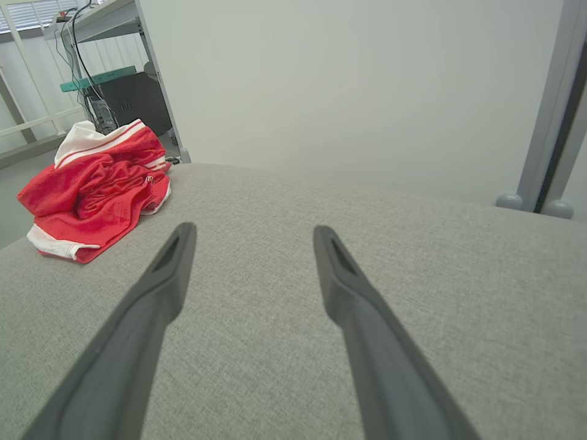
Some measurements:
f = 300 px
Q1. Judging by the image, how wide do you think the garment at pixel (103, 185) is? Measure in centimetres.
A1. 22.5 centimetres

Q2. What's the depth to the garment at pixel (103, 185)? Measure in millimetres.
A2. 412 millimetres

